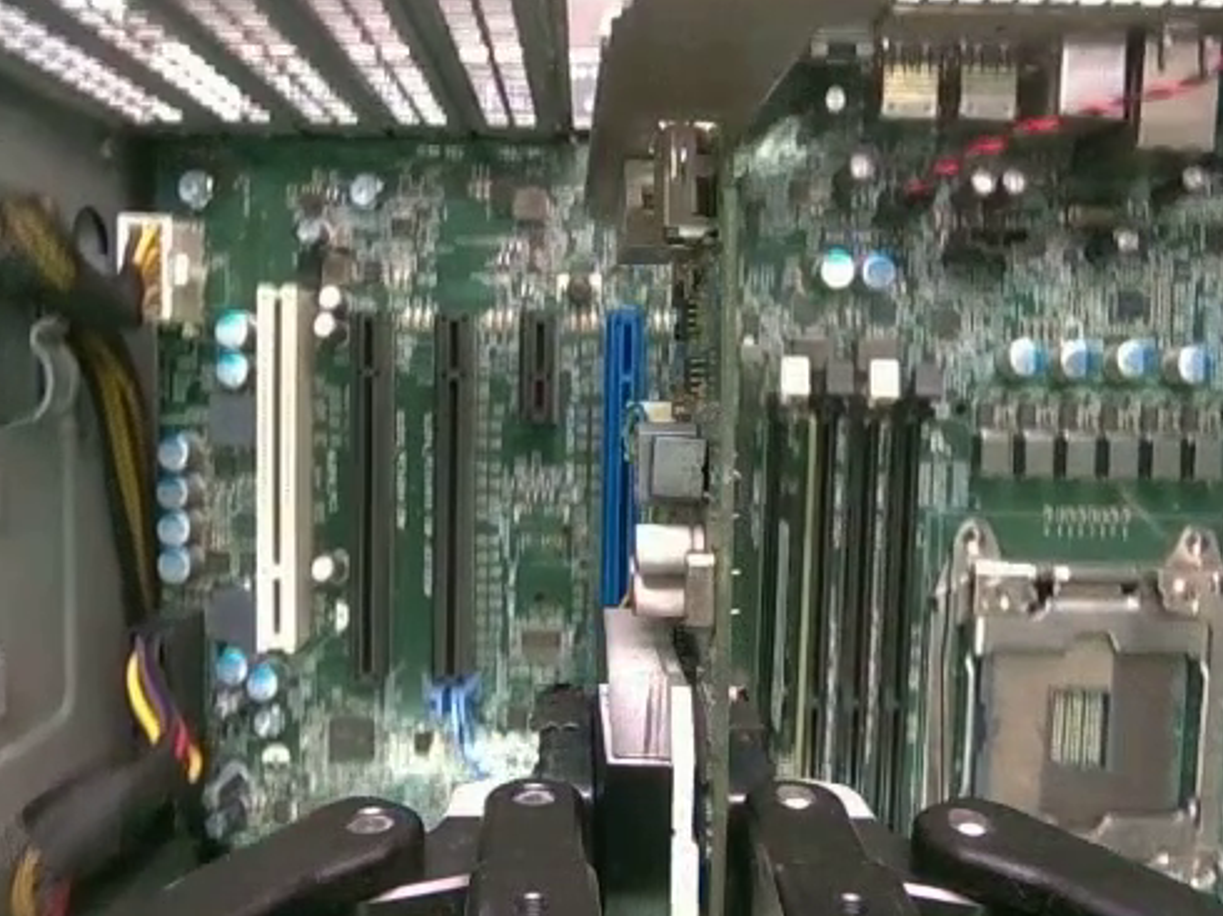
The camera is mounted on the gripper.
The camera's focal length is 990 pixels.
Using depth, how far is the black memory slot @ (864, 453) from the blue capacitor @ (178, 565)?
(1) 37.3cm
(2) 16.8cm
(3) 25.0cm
2
